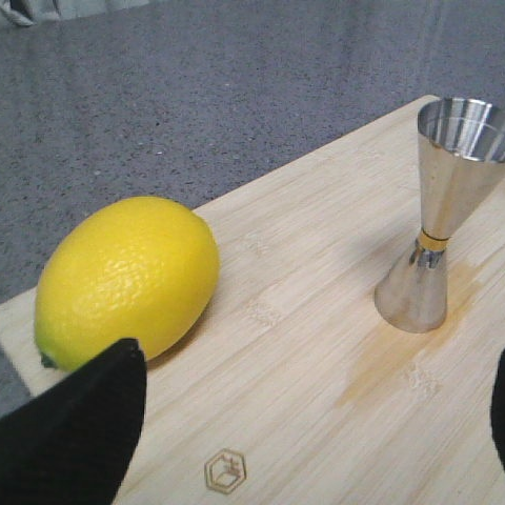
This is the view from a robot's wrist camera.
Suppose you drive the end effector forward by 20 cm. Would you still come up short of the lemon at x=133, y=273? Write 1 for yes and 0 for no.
0
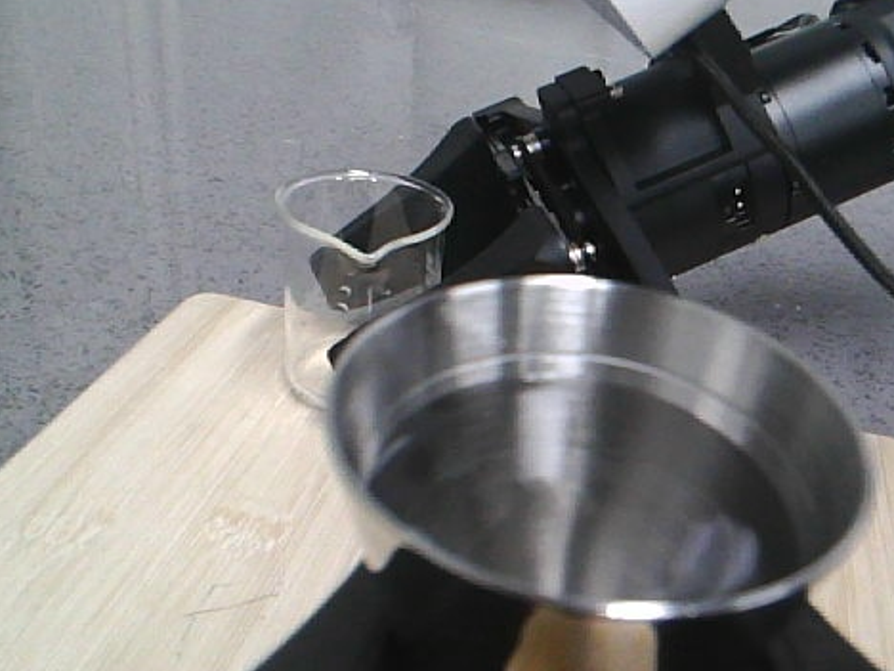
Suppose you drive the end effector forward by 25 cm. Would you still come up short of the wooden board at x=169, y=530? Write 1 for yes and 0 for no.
0
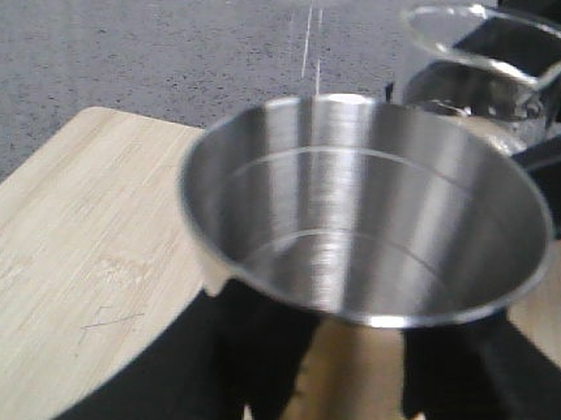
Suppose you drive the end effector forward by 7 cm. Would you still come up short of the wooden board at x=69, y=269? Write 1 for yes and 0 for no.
1
